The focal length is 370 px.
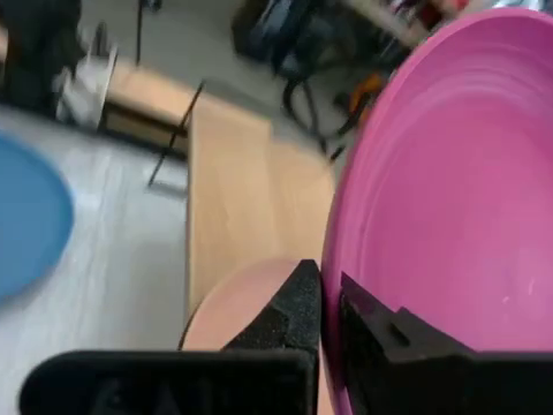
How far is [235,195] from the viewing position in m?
0.351

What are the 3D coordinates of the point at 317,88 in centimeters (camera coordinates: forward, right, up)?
(283.1, 31.2, 90.4)

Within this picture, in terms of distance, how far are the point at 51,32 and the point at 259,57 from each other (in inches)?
93.53

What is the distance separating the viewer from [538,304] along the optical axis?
0.524 feet

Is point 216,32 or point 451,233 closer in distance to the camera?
point 451,233

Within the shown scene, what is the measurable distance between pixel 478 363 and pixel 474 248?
130mm

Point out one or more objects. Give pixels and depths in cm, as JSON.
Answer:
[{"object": "salmon plate", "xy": [245, 306], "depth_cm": 27.4}]

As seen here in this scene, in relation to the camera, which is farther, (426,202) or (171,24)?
(171,24)

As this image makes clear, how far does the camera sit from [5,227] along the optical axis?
35.5 centimetres

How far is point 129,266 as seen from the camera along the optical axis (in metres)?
0.407

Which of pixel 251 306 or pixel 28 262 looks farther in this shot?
pixel 28 262

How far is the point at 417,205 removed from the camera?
5.41 inches

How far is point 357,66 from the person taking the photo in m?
2.860

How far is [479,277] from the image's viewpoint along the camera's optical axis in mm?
149

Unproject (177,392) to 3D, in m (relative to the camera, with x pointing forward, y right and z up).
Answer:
(0.037, -0.010, -0.018)

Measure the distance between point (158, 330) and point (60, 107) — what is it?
0.294 meters

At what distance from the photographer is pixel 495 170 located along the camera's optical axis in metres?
0.153

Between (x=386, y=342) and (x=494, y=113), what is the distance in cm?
13.0
